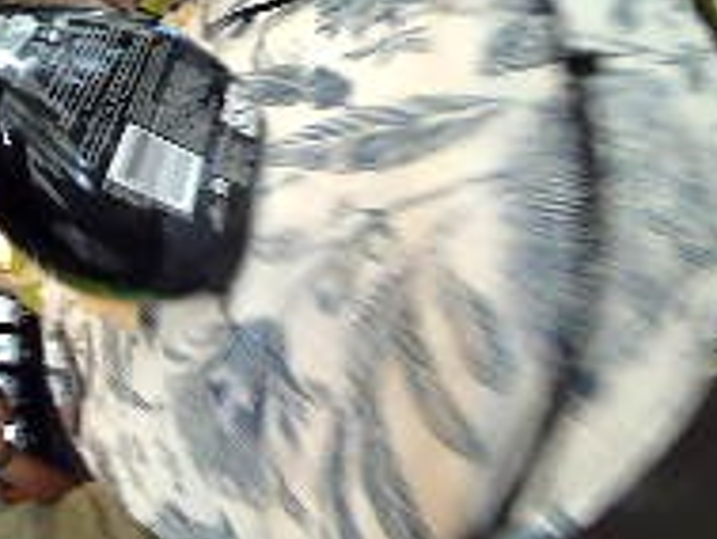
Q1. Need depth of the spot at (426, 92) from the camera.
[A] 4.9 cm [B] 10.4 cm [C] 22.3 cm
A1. [B]

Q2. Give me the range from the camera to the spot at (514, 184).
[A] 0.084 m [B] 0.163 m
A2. [A]

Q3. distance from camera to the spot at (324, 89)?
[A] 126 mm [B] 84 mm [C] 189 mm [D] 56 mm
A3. [A]

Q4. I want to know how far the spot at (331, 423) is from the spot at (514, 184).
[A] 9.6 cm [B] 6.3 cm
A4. [A]

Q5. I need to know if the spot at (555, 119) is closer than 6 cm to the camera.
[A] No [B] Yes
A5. [A]

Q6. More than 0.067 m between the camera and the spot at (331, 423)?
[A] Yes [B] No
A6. [A]

